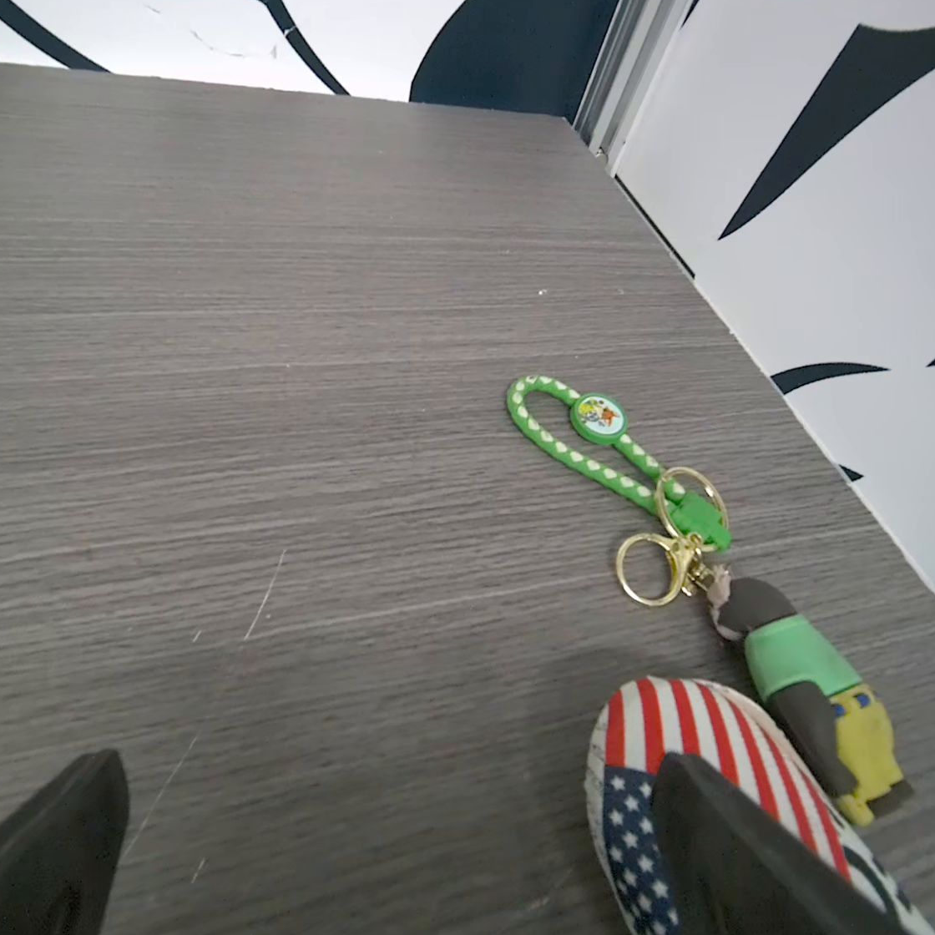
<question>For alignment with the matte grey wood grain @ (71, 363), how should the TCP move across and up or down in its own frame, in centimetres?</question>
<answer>In the gripper frame, pointing the fingers straight at the matte grey wood grain @ (71, 363) calls for a shift of 12.1 centimetres left and 2.7 centimetres up.</answer>
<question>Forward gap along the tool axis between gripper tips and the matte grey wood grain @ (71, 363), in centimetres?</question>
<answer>Roughly 13.2 centimetres.</answer>
